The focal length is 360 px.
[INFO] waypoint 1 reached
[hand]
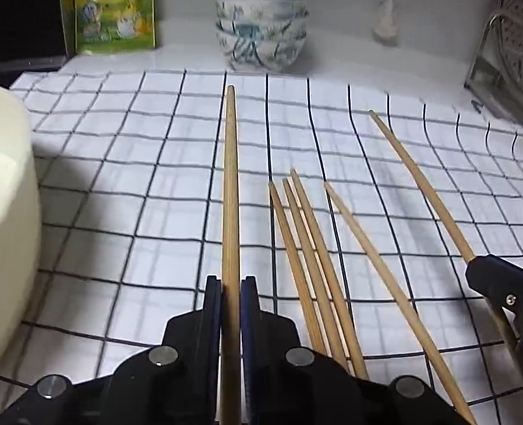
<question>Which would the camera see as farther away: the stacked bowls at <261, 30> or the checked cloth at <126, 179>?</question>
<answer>stacked bowls</answer>
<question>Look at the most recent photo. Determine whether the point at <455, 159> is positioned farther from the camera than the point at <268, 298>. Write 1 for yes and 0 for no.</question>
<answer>1</answer>
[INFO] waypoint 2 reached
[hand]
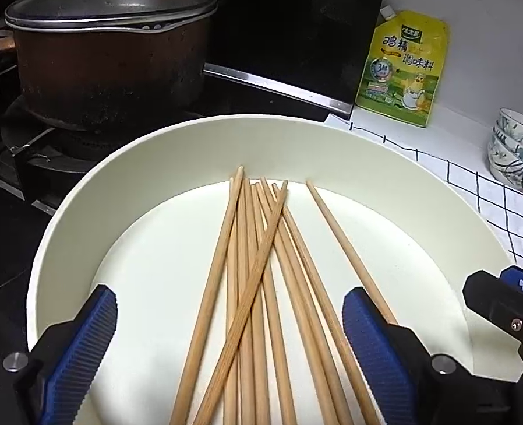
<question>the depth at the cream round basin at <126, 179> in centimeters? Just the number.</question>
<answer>21.9</answer>
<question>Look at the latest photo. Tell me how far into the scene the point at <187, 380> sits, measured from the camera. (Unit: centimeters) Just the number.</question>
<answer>16.4</answer>
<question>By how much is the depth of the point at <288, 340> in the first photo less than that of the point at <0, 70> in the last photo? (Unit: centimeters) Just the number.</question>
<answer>35.7</answer>
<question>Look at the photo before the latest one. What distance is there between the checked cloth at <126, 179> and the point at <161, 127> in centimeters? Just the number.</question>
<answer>7.9</answer>
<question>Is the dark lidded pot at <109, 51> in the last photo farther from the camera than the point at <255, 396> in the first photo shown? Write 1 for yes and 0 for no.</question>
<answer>1</answer>
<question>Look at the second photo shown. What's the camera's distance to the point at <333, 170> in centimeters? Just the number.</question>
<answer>29.8</answer>
